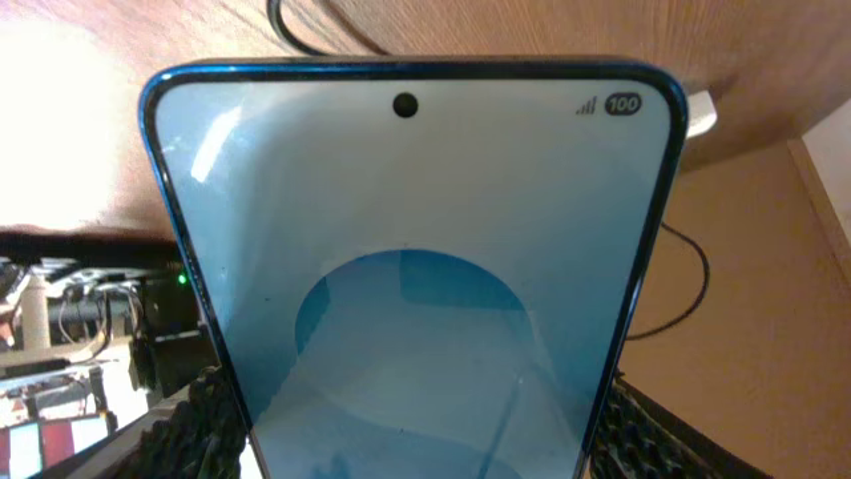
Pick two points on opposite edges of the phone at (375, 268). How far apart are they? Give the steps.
Actual size ≈ 7.5 cm
Opposite edges: (186, 268), (645, 268)
Size in the image = 645 - 186 = 459 px
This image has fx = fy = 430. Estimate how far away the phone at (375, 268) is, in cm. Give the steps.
Distance from the camera = focal length × actual size / size in the image = 430 × 7.5 / 459 = 7.0 cm
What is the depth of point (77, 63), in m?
0.189
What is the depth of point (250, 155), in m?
0.061
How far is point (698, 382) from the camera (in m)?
0.702
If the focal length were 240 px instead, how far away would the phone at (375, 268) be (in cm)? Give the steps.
Distance from the camera = focal length × actual size / size in the image = 240 × 7.5 / 459 = 3.9 cm
